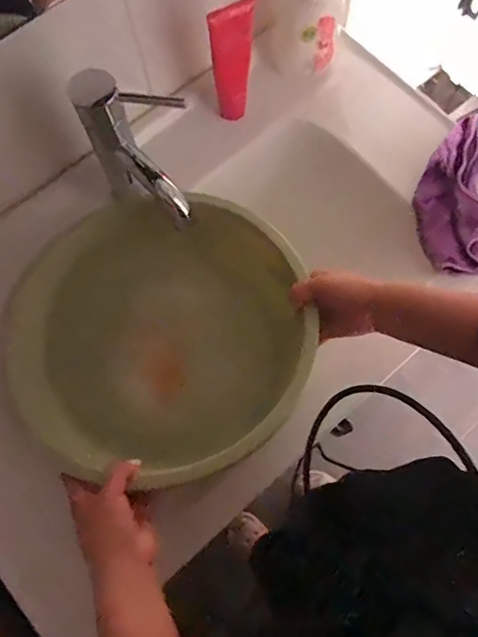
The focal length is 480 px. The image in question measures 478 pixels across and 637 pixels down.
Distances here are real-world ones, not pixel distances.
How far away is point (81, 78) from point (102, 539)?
0.424 meters

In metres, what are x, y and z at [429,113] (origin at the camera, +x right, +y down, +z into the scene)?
(0.260, -0.280, 0.659)

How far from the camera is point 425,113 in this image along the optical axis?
0.660 metres

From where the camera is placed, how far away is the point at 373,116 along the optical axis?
678mm

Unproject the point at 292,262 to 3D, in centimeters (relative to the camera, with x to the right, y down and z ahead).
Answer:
(5.8, -6.0, 51.5)

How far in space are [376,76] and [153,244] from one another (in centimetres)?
39.4

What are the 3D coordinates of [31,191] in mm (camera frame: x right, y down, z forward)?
(-245, -150, 581)

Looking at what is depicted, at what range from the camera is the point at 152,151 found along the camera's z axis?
79.4cm

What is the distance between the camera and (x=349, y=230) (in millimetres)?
781

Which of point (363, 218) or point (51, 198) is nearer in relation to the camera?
point (51, 198)

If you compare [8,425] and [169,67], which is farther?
[169,67]

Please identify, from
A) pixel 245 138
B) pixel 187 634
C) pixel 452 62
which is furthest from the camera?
pixel 452 62

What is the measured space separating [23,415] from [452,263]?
0.552 metres

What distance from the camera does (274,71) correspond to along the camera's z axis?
2.323 ft

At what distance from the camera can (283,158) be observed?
75.3 centimetres

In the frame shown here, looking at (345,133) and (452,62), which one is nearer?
(345,133)

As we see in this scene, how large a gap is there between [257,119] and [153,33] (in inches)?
7.03

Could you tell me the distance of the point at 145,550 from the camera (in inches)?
16.20

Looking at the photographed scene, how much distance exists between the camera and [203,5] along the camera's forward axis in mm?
613

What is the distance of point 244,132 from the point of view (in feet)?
2.437

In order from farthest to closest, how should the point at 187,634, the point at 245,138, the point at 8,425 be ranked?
the point at 245,138
the point at 8,425
the point at 187,634

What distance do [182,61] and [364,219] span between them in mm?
346

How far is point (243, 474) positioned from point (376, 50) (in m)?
1.635
